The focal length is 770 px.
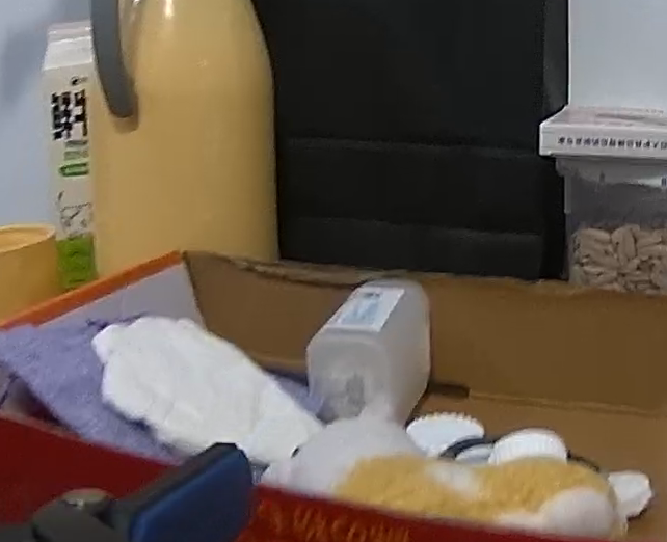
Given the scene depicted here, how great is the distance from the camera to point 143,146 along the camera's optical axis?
1.636ft

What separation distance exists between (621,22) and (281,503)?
0.528 m

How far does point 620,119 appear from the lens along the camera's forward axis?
0.503m

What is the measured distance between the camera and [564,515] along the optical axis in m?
0.222

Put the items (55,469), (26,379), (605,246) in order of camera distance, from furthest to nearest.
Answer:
(605,246) → (26,379) → (55,469)

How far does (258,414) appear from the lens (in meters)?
0.326

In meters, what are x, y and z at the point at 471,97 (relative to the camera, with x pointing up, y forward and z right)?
(0.126, 0.544, 0.097)

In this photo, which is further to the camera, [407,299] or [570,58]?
[570,58]

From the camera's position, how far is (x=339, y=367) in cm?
35.8

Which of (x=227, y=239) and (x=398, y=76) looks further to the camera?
(x=398, y=76)

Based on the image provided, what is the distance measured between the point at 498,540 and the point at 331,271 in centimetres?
27.5

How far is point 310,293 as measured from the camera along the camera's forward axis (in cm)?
45.6

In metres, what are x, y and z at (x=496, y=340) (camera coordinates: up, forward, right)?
(-0.038, 0.412, 0.088)

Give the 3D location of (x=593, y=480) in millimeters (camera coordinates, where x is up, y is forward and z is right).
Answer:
(-68, 233, 82)

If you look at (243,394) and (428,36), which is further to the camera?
(428,36)

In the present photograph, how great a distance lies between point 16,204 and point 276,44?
0.497 m

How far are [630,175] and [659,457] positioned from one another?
211mm

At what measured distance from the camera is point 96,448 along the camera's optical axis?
241 mm

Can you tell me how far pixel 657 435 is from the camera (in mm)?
364

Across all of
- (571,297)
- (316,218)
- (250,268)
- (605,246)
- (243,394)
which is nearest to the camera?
(243,394)

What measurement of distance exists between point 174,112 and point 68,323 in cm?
16.6

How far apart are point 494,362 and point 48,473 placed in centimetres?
24.9

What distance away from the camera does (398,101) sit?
575 mm
